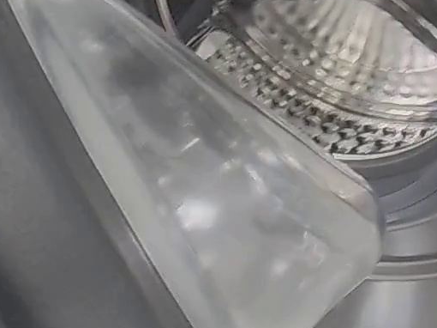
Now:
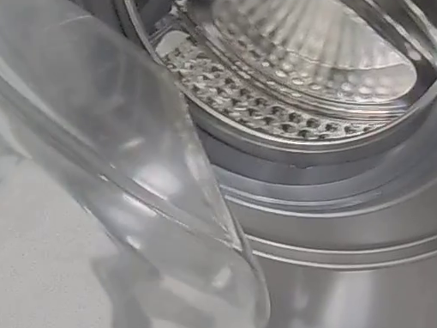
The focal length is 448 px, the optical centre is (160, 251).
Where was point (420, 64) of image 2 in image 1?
out of view
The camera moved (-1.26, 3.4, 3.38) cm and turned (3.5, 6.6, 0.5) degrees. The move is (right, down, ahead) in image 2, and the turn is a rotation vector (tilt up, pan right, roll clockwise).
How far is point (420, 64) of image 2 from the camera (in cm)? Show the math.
Same point in image 1: out of view, so can't triangulate
Depth: about 47.9 cm
